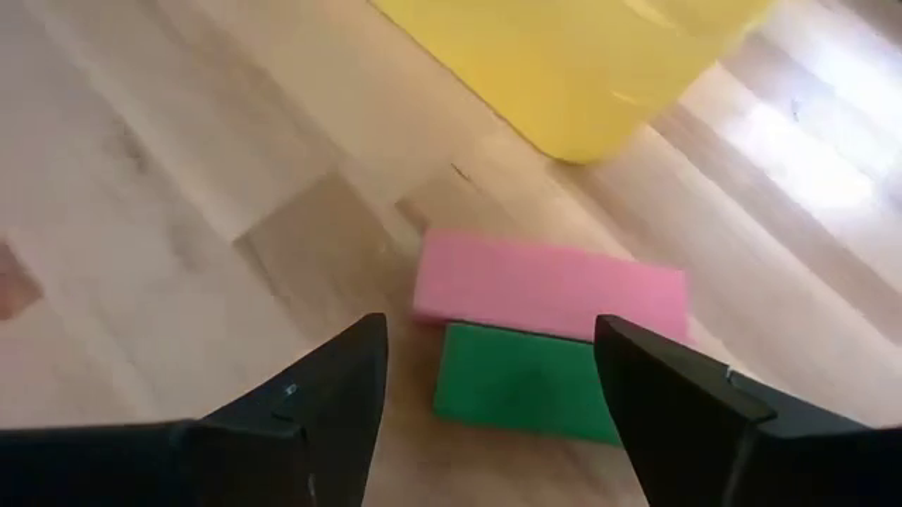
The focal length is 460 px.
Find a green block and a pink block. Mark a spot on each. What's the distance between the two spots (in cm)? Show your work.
Green block: at (517, 378), depth ≈ 11.2 cm
Pink block: at (517, 286), depth ≈ 12.0 cm
Difference in the image plane ≈ 2.2 cm
Depth difference = 12.0 - 11.2 = 0.8 cm
Distance = √(difference in the image plane² + depth difference²) = √(2.2² + 0.8²) = 2.3 cm
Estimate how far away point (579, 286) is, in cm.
12.2
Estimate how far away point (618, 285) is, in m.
0.123
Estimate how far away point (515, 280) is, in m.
0.120
